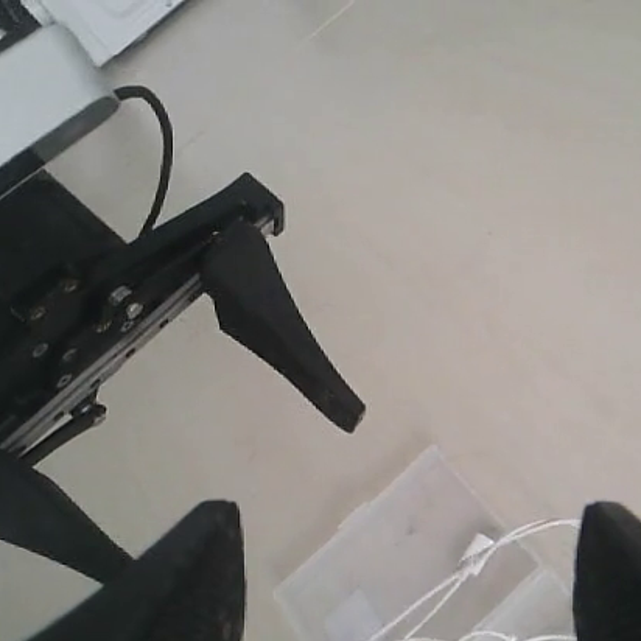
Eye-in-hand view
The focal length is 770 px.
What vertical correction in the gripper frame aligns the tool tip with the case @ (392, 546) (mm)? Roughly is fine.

Move the gripper 160 millimetres down.

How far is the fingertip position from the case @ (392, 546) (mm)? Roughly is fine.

The gap is 281 millimetres.

